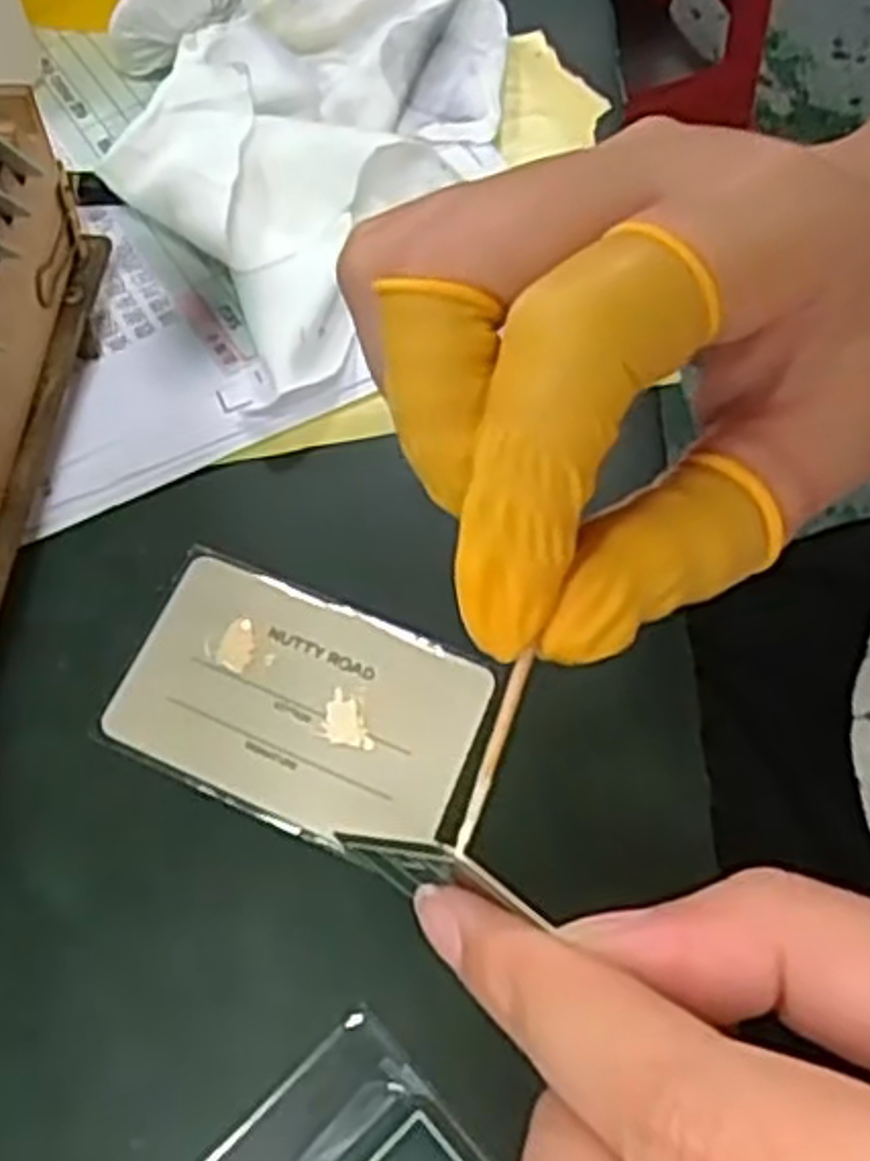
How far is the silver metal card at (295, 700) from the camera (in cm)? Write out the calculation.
Endpoints: (138, 650), (460, 779)
True size ≈ 8.6 cm
Apparent size = √((460 - 138)² + (779 - 650)²) = 347 px
Focal length ≈ 1160 px
Depth = focal length · true size / apparent size = 1160 · 8.6 / 347 = 28.7 cm
